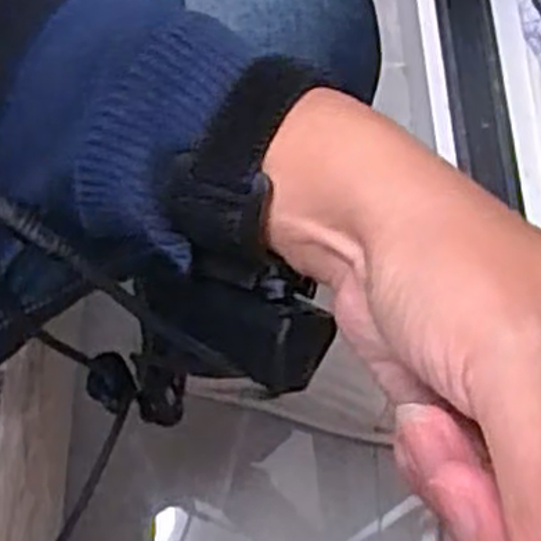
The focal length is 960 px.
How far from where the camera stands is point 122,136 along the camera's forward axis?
1.028 ft

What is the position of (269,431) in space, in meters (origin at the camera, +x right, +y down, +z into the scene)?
(-0.002, 0.149, 0.931)

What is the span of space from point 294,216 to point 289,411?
62.9 cm

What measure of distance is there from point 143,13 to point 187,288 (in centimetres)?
9.7

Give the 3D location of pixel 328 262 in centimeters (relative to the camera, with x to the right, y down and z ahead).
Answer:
(1.9, -0.3, 31.2)

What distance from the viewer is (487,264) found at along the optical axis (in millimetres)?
260

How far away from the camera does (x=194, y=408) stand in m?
0.929

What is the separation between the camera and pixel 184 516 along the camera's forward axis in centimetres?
92.6

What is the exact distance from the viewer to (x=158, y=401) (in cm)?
65.0

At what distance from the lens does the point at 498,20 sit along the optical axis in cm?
97.0

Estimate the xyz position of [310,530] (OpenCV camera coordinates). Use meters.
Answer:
(0.037, 0.238, 0.926)

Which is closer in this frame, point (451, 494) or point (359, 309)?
point (451, 494)

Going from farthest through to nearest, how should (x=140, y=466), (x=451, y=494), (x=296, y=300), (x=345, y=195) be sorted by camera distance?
(x=140, y=466), (x=296, y=300), (x=345, y=195), (x=451, y=494)

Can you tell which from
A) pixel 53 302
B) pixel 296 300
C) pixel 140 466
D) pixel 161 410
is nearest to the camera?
pixel 296 300

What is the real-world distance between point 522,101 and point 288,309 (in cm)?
67.9

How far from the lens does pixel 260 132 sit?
1.018 feet

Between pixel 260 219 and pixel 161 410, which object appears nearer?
pixel 260 219

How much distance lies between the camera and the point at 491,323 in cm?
25.0

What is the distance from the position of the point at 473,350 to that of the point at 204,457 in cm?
70.5

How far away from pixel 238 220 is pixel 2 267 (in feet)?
0.471

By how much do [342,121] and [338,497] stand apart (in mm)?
680

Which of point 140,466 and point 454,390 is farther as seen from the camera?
point 140,466

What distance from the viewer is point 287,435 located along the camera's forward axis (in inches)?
36.66
